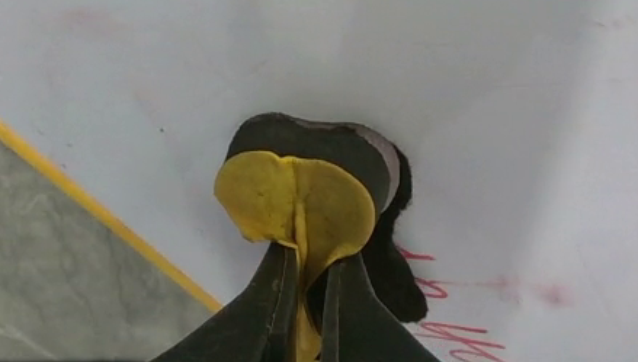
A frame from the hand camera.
From this vantage point, how far off is point column 205, row 316?
~235 millimeters.

Which one is more in the foreground, point column 115, row 290 or point column 307, row 256?
Point column 307, row 256.

Can you tell me whether point column 350, row 199 or point column 191, row 304 is closer to the camera?
Point column 350, row 199.

Between point column 191, row 304 and point column 115, row 290, how far is it?
~27 millimeters.

Please give distance of point column 5, row 268 from point column 22, row 352.
~34 millimeters.

How far is point column 205, row 316 located from point column 350, row 199?
~131 millimeters.

